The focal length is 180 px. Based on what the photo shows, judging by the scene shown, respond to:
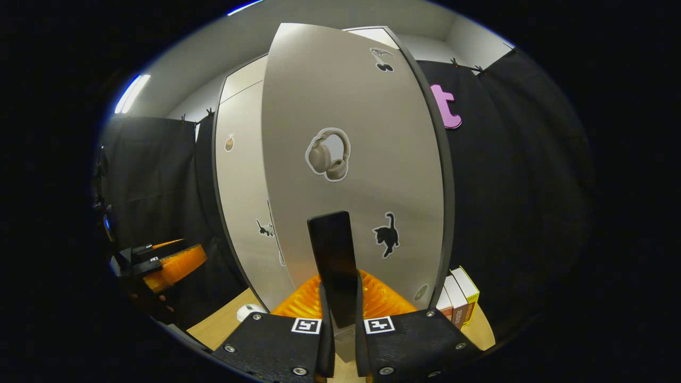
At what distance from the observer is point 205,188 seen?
64.9 cm

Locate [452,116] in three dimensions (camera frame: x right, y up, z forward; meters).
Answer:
(0.527, 0.430, 0.601)

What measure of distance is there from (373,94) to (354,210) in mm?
162

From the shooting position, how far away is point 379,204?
184 mm

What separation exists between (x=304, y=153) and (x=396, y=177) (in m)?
0.107

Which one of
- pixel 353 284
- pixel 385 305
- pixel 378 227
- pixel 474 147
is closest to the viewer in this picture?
pixel 385 305

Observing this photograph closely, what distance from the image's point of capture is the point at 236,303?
333 mm

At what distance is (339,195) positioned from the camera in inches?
6.60

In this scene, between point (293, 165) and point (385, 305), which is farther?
point (293, 165)

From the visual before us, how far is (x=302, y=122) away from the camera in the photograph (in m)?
0.149

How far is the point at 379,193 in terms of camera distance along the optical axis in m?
0.183

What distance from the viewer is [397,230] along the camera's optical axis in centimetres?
19.4

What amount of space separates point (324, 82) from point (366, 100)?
0.056 meters

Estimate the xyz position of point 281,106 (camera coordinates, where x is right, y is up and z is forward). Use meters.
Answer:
(-0.060, 0.101, 0.140)

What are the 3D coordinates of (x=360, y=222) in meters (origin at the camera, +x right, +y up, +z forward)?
(0.020, -0.032, 0.176)

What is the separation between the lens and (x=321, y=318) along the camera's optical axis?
2.98 inches

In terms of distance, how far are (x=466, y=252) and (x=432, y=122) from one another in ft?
2.611

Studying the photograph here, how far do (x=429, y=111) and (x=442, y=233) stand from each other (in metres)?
0.209

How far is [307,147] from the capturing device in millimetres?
153

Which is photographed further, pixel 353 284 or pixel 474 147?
pixel 474 147

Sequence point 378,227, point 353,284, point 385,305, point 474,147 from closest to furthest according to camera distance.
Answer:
point 385,305 → point 353,284 → point 378,227 → point 474,147

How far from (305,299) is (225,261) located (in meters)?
0.881

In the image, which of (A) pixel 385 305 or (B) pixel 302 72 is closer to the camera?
(A) pixel 385 305
